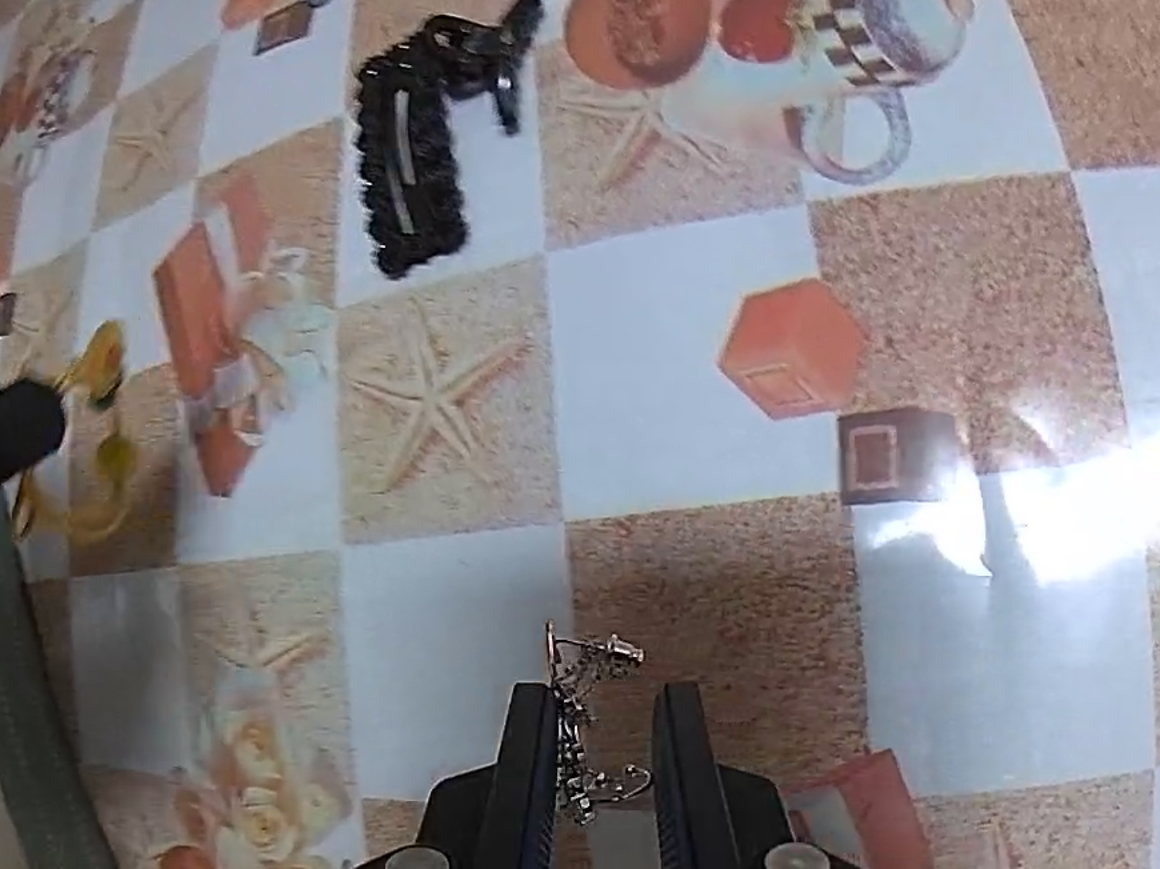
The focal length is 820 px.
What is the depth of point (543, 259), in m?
0.197
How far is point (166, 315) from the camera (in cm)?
24.3
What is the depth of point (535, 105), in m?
0.203
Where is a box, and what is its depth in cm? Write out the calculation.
Pixel: (794, 349)
Edges: (744, 298), (847, 401)
Span in the image = √((847 − 744)² + (401 − 298)²) = 146 px
Real span ≈ 3.3 cm
Depth = focal length × real span ÷ span in the image = 820 × 3.3 ÷ 146 = 18.5 cm
